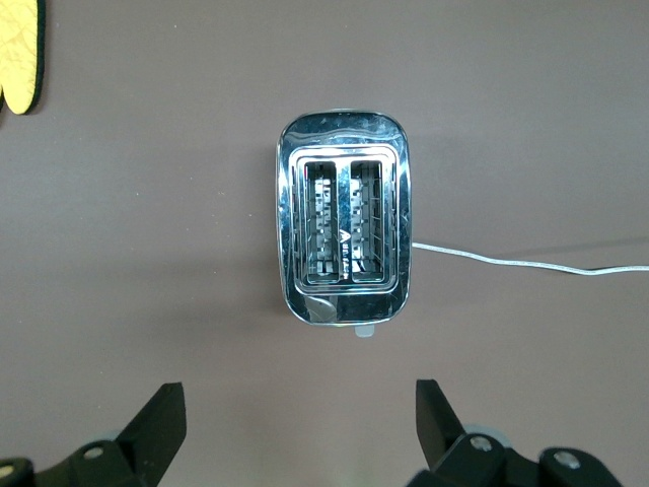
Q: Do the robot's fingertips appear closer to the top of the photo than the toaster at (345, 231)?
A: nope
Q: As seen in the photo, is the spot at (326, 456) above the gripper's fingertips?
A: nope
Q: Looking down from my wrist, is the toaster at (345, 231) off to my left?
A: nope
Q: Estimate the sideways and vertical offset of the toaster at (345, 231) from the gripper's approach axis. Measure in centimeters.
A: right: 3.5 cm, then up: 4.1 cm
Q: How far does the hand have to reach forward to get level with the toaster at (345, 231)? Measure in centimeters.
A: 29.9 cm
